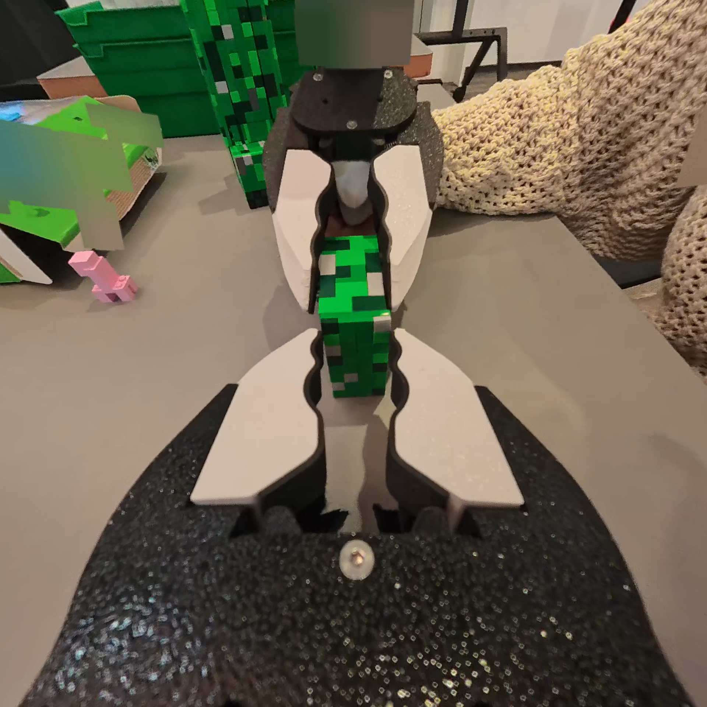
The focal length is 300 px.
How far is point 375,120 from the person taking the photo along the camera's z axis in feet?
0.53

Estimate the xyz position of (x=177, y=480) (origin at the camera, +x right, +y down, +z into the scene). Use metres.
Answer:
(-0.039, 0.028, 0.066)

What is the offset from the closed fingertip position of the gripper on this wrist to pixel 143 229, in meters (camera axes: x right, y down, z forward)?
(-0.215, -0.118, 0.160)

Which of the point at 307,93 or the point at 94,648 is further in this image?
the point at 307,93

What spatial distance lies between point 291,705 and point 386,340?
0.12m

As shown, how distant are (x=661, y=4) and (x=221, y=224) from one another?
14.93 inches

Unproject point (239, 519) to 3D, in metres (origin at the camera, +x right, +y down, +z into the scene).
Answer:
(-0.023, 0.033, 0.059)

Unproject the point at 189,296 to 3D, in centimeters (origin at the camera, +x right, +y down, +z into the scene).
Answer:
(-13.4, -4.7, 24.2)

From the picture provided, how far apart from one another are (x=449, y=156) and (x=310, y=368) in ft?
0.83

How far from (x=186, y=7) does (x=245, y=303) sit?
0.738 ft

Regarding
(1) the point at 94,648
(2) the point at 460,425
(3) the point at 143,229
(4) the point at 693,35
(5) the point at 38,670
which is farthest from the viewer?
(3) the point at 143,229

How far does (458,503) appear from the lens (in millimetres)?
62

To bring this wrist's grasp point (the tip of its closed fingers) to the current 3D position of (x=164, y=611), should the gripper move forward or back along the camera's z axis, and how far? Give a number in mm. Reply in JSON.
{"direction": "back", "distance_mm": 100}

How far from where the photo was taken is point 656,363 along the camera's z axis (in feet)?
0.62

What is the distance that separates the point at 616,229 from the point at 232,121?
38.9cm

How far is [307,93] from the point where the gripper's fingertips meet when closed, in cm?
14.4

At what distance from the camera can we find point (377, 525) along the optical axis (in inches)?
5.60

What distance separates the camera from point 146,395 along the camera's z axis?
0.19 m

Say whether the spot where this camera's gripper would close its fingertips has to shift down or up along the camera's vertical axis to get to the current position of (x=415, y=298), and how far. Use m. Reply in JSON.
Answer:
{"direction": "up", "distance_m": 0.034}

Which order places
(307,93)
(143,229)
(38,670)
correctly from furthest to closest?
1. (143,229)
2. (307,93)
3. (38,670)

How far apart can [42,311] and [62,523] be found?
18.2cm

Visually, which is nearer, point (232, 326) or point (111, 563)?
point (111, 563)

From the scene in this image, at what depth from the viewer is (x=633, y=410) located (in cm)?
17.1

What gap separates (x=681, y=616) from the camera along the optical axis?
0.390 ft

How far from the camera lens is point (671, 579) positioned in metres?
0.13

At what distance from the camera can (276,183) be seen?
6.23 inches

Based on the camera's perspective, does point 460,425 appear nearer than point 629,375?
Yes
